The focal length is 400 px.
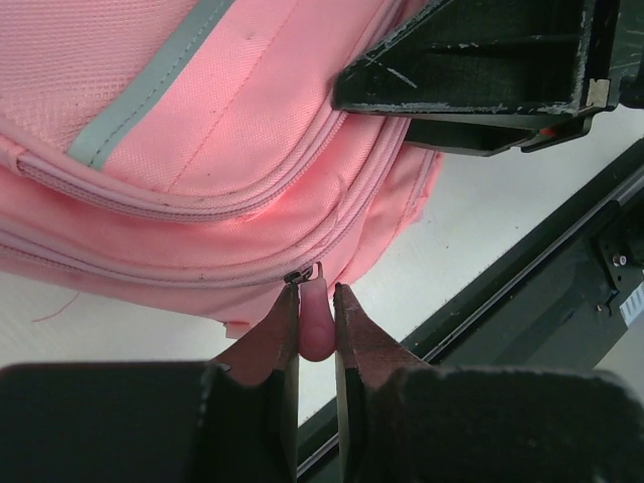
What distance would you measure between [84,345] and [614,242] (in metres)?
0.493

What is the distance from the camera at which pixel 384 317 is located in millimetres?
322

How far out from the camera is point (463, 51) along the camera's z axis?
13.3cm

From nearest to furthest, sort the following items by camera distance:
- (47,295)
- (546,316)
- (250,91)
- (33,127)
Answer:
(33,127)
(250,91)
(47,295)
(546,316)

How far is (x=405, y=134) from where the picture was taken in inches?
6.37

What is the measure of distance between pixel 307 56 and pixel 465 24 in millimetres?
55

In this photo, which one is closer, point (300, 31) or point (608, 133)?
point (300, 31)

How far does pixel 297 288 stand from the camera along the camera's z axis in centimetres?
13.6

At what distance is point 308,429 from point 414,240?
17.3cm

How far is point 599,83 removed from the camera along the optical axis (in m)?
0.127

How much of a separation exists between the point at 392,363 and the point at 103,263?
89 mm

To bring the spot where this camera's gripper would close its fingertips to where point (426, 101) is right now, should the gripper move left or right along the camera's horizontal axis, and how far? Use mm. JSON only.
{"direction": "right", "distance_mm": 40}

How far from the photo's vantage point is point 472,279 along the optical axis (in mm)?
355

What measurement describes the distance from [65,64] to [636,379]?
0.580m

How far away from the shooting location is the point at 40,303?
23.4 centimetres

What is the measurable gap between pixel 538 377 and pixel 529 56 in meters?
0.137

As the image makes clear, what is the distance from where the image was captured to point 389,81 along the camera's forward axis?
0.137 meters

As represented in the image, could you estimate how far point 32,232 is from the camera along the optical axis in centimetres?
10.5

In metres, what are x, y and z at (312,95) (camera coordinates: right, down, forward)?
(-0.002, -0.054, 0.137)

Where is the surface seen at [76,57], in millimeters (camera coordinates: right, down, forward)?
(-66, -53, 107)

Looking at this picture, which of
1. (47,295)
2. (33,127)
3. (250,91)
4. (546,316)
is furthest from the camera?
(546,316)

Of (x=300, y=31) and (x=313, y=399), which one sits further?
(x=313, y=399)

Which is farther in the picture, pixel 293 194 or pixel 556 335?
pixel 556 335

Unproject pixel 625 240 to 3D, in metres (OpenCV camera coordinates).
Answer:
(0.331, -0.009, 0.414)

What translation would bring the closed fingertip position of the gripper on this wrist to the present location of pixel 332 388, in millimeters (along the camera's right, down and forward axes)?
(13, 92, 158)

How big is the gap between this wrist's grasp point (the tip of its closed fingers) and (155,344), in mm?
158

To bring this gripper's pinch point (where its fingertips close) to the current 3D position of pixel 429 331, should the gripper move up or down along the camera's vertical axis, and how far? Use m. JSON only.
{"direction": "down", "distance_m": 0.055}
